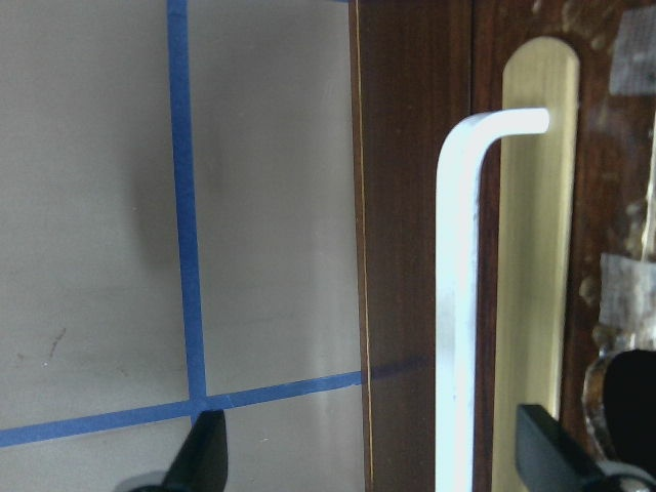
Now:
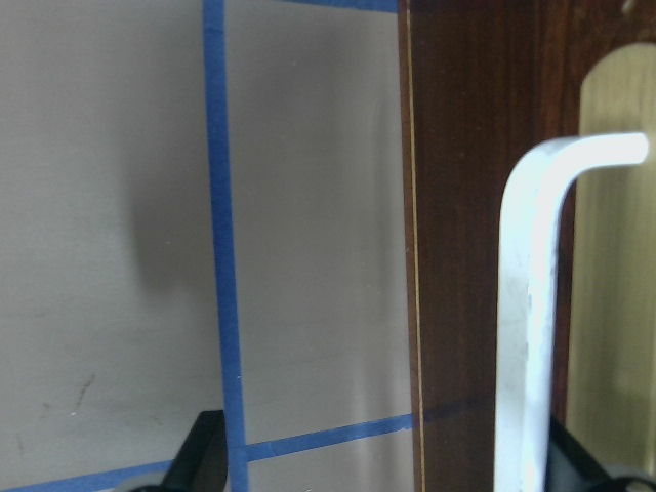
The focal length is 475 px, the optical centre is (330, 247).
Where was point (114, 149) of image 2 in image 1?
[83, 121]
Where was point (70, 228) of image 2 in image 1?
[42, 192]
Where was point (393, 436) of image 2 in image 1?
[343, 391]
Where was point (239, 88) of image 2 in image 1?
[200, 68]
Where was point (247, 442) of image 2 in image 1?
[208, 393]
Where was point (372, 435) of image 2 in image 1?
[324, 389]
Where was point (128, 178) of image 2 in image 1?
[97, 148]
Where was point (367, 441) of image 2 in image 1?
[320, 395]
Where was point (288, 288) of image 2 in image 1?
[246, 253]
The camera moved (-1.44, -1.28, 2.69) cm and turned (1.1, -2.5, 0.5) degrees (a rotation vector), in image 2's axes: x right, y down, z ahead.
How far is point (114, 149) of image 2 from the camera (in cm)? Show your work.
Same point in image 1: (83, 121)
Lens distortion: small
Corrected for the turn = (83, 121) rotated by (-1.1, 2.5, -0.5) degrees = (109, 135)
Shift in y = 135 - 149 = -14 px
Pixels from centre = 135 - 247 = -112 px
Depth = (focal length × move down - pixels from centre × move ahead) / shift = (475 × (-1.28) - (-112) × 2.69) / (-14) = (-608 - (-301.28)) / (-14) = -306.72 / (-14) = 21.9 cm
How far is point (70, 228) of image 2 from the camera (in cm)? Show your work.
Same point in image 1: (42, 192)
Lens distortion: small
Corrected for the turn = (42, 192) rotated by (-1.1, 2.5, -0.5) degrees = (70, 205)
Shift in y = 205 - 228 = -23 px
Pixels from centre = 205 - 247 = -42 px
Depth = (focal length × move down - pixels from centre × move ahead) / shift = (475 × (-1.28) - (-42) × 2.69) / (-23) = (-608 - (-112.98)) / (-23) = -495.02 / (-23) = 21.5 cm
